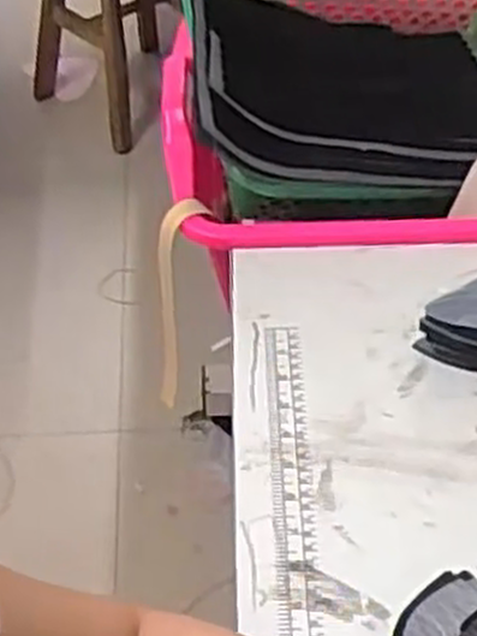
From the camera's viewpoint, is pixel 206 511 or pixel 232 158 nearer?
pixel 232 158

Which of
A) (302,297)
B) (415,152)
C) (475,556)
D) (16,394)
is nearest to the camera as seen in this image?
(475,556)

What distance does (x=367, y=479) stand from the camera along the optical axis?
615 mm

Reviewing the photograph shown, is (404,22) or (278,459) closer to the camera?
(278,459)

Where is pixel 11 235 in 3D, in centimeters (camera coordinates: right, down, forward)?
(-46.4, -16.8, 198.9)

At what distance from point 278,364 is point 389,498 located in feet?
0.447

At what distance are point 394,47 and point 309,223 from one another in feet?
0.820

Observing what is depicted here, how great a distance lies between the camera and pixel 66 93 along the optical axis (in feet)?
7.748

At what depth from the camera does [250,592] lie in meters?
0.555

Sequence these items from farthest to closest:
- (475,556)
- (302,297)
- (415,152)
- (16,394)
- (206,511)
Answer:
(16,394) → (206,511) → (415,152) → (302,297) → (475,556)

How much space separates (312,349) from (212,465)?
900 mm

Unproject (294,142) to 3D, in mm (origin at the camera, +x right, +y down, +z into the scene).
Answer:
(47, -143, 796)

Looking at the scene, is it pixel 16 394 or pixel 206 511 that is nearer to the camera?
pixel 206 511

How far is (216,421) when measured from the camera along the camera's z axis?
1.599 metres

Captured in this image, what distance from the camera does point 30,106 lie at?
7.863 feet

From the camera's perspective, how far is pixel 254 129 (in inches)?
30.42

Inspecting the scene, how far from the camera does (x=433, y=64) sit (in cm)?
90.6

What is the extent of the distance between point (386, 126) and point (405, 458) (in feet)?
1.057

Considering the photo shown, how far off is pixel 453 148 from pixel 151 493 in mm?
917

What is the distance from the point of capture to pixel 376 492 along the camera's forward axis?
0.607m

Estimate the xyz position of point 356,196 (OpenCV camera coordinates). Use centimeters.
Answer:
(9.6, -9.8, 78.7)

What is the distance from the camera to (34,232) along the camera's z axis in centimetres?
197.3

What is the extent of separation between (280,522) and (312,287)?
220 millimetres
